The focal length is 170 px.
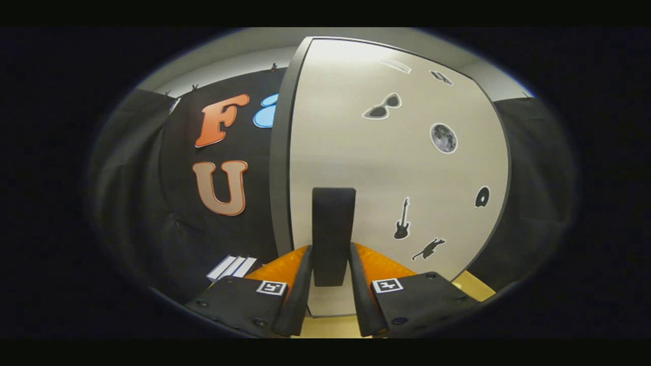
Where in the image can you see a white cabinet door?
[386, 168]

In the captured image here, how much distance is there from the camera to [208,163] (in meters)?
0.625

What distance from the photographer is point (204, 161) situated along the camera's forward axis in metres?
0.624

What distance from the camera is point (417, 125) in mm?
172

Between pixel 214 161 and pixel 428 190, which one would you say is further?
pixel 214 161

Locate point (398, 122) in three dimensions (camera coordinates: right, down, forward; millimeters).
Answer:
(81, -91, 170)

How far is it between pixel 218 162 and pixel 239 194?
8.17 inches

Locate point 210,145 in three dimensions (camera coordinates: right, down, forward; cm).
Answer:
(-56.7, -24.4, 62.1)

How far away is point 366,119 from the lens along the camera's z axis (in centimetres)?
16.7

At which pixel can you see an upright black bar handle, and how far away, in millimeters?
[333,223], 133 millimeters

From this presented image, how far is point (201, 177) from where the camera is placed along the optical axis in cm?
62.8

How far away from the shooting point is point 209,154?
62.4 centimetres

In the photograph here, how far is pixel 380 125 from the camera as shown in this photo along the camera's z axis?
169 millimetres

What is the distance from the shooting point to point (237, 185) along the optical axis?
63.3 centimetres

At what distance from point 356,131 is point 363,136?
0.011 meters

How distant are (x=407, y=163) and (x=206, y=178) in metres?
0.811

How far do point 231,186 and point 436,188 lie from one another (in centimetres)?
71.7

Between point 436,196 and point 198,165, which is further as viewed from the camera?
point 198,165
